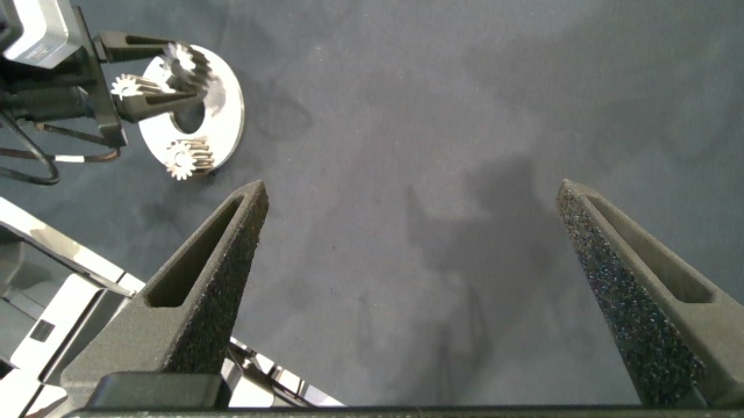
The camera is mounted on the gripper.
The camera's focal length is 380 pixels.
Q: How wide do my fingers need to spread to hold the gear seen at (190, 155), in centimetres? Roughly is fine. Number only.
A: 5
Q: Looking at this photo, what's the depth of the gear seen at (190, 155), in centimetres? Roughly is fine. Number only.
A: 39
